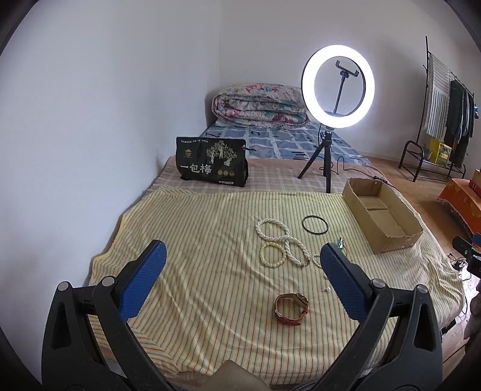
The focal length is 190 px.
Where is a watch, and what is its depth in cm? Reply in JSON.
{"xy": [290, 308], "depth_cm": 26.3}
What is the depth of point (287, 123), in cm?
128.0
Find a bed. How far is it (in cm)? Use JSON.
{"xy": [186, 337], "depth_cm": 21.3}
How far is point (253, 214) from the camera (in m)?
0.469
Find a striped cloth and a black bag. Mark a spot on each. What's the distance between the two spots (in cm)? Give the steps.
Striped cloth: pixel (210, 228), depth ≈ 42.3 cm
Black bag: pixel (212, 162), depth ≈ 56.9 cm
Offset across the image ≈ 17.6 cm
Depth offset = 56.9 − 42.3 = 14.6 cm
Total distance = √(offset across the image² + depth offset²) = √(17.6² + 14.6²) = 22.9 cm
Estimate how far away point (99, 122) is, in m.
0.308
